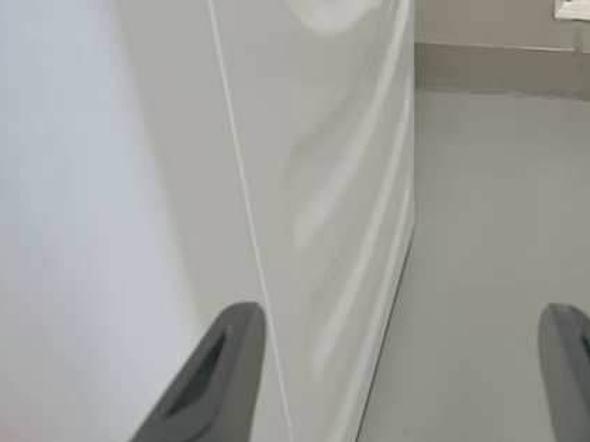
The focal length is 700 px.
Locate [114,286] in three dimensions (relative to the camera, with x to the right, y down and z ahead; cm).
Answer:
(-5.6, 2.1, 22.5)

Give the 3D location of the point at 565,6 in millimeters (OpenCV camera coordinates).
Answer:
(367, -294, 901)

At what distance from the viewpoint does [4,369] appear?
27.6 cm

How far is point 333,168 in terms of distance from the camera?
14.26 inches

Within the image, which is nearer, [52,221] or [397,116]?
[52,221]

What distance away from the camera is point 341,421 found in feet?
1.447

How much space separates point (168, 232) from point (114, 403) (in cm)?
9.6

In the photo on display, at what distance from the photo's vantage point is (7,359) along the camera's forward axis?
27.0 centimetres

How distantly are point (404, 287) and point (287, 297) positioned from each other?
349mm

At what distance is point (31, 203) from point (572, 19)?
2.878 ft

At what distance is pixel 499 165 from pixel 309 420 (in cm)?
48.5

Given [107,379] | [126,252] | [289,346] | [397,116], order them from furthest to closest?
[397,116] > [289,346] > [107,379] > [126,252]

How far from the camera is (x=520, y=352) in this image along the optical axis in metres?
0.562

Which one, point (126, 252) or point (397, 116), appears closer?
point (126, 252)

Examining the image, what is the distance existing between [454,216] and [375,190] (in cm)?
26.4

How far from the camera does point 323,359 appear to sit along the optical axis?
14.99 inches

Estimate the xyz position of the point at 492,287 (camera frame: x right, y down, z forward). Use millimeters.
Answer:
(182, 62, 625)

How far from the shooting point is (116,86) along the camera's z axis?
176 mm

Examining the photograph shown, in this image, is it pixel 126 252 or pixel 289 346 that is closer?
pixel 126 252

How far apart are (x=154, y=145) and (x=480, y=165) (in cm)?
62.7

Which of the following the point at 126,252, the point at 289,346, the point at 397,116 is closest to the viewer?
the point at 126,252

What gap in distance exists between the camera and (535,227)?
67.6 centimetres

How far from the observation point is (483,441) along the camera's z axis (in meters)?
0.506
